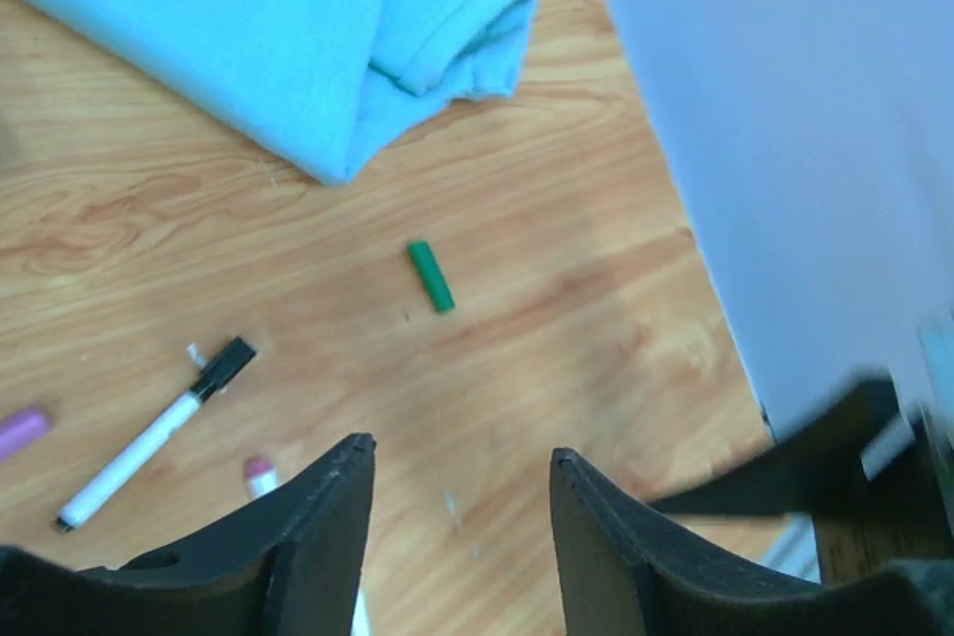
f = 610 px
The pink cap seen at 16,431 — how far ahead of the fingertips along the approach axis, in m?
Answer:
About 0.046 meters
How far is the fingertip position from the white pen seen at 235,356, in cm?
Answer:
About 16.1 centimeters
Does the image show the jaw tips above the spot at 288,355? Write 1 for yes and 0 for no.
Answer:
0
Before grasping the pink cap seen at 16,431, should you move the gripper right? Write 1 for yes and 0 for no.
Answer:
0
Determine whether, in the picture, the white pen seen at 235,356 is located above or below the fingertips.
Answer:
Above
